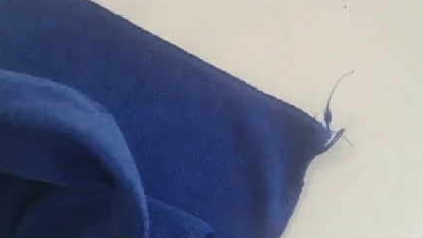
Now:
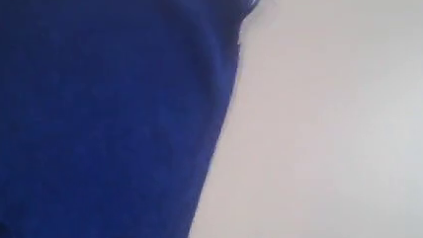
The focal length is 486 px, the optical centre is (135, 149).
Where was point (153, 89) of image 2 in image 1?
[202, 211]
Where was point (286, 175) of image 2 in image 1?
out of view
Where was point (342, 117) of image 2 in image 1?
out of view
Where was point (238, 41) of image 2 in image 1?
[304, 176]
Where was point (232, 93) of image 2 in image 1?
[283, 232]
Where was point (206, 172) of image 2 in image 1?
out of view
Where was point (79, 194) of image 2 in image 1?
out of view
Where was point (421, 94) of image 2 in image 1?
out of view
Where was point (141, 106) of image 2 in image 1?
[186, 225]
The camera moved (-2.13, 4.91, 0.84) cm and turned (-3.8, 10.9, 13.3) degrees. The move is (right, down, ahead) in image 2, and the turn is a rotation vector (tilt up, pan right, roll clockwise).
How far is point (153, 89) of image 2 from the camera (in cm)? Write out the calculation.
In image 1: (202, 211)
Lens distortion: small
With the camera's turn undone = (202, 211) rotated by (3.8, -10.9, -13.3) degrees = (118, 172)
Parallax in y = 172 - 89 = 83 px
Pixels from centre = 172 - 149 = 23 px
Depth = (focal length · move down - pixels from centre · move ahead) / parallax = (486 · 4.91 - 23 · 0.84) / 83 = (2386.26 - 19.32) / 83 = 2366.94 / 83 = 28.5 cm
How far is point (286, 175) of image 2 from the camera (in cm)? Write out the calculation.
In image 1: out of view, so can't triangulate
Depth by eye ≈ 27.8 cm
